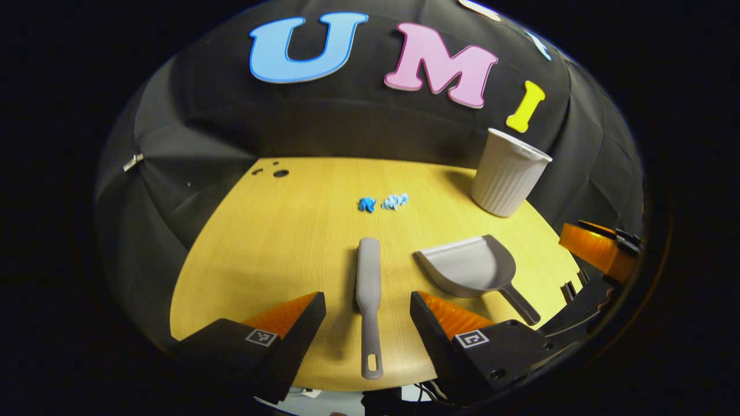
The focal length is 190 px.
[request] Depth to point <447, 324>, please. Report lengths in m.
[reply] 0.089 m
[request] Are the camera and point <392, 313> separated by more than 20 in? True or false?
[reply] false
